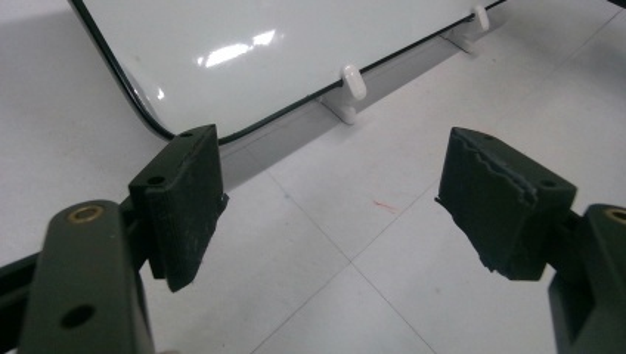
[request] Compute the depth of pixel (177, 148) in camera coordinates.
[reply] about 90 millimetres
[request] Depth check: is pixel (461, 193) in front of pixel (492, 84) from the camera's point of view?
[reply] yes
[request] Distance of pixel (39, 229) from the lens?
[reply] about 149 millimetres
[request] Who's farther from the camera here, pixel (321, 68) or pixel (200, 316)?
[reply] pixel (321, 68)
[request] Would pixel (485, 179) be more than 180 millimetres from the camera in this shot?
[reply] no
